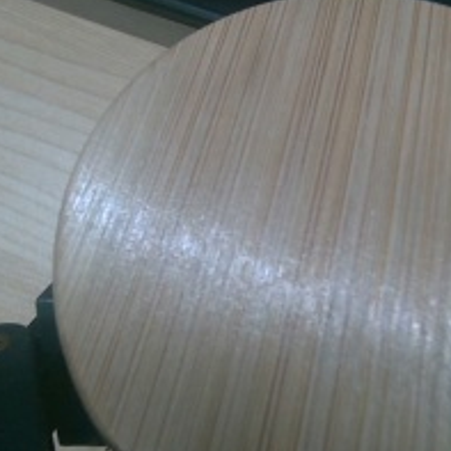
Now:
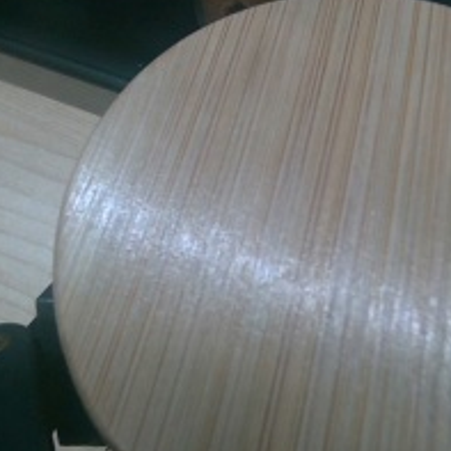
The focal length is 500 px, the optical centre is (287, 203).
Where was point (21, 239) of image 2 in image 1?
[28, 136]
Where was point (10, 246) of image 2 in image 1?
[16, 142]
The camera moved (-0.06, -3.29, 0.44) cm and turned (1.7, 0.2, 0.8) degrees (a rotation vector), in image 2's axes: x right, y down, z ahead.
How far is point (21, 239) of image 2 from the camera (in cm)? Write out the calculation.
Same point in image 1: (28, 136)
Lens distortion: small
Without the rotation = (28, 136) rotated by (-1.7, -0.2, -0.8) degrees = (26, 155)
Disparity in y = 155 − 239 = -84 px
Pixels from centre = 155 − 203 = -48 px
Depth = (focal length × move down − pixels from centre × move ahead) ÷ disparity = (500 × (-3.29) − (-48) × 0.44) ÷ (-84) = (-1645 − (-21.12)) ÷ (-84) = -1623.88 ÷ (-84) = 19.3 cm
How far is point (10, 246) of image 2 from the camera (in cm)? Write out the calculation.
Same point in image 1: (16, 142)
Lens distortion: small
Without the rotation = (16, 142) rotated by (-1.7, -0.2, -0.8) degrees = (14, 161)
Disparity in y = 161 − 246 = -85 px
Pixels from centre = 161 − 203 = -42 px
Depth = (focal length × move down − pixels from centre × move ahead) ÷ disparity = (500 × (-3.29) − (-42) × 0.44) ÷ (-85) = (-1645 − (-18.48)) ÷ (-85) = -1626.52 ÷ (-85) = 19.1 cm
